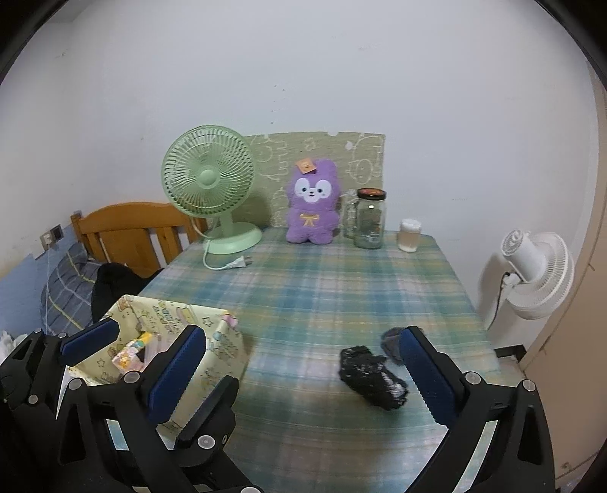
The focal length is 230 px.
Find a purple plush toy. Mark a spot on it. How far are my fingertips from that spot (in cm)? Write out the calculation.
Where the fingertips would meet: at (303, 325), depth ≈ 12.9 cm
Purple plush toy: at (313, 194), depth ≈ 55.6 cm
Forward = object depth − fingertip depth = 55.6 − 12.9 = 42.7 cm
Right of the fingertips ≈ 2.7 cm
Down from the fingertips ≈ -20.0 cm
Total distance = √(forward² + right² + down²) = √(42.7² + 2.7² + (-20.0)²) = 47.2 cm
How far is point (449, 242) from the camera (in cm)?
63.6
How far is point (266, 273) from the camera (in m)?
0.49
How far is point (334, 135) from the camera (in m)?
0.55
